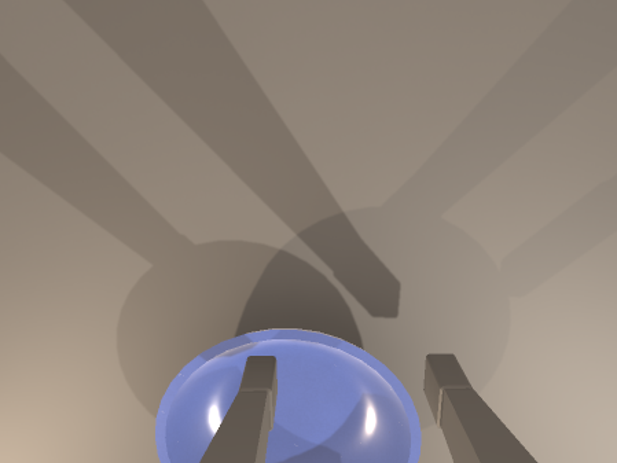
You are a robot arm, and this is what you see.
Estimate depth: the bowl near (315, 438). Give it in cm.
The camera is 14.7 cm from the bowl near (315, 438).
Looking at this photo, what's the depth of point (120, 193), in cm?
About 12.6 cm.
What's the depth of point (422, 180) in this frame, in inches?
Estimated at 4.8 in.
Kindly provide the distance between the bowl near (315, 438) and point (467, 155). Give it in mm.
About 105 mm apart.
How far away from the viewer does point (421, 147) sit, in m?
I'd estimate 0.118 m.
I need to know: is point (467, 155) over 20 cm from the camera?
no
